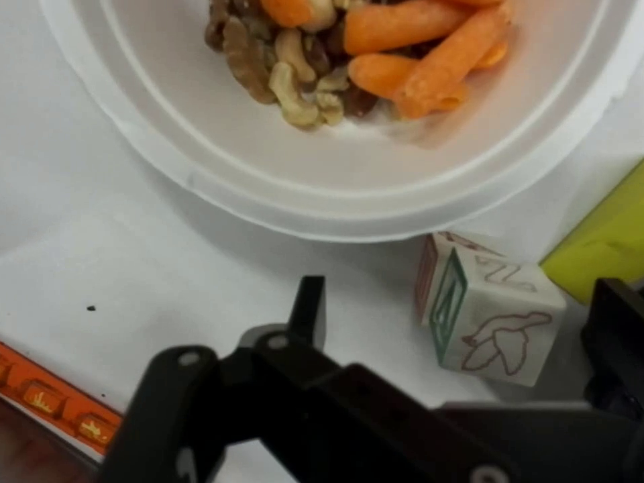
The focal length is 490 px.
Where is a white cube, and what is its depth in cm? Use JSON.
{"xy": [501, 328], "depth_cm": 14.2}
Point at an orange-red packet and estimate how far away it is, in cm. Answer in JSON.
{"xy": [38, 396], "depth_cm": 21.8}
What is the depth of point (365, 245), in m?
0.199
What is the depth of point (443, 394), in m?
0.225
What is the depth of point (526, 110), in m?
0.137
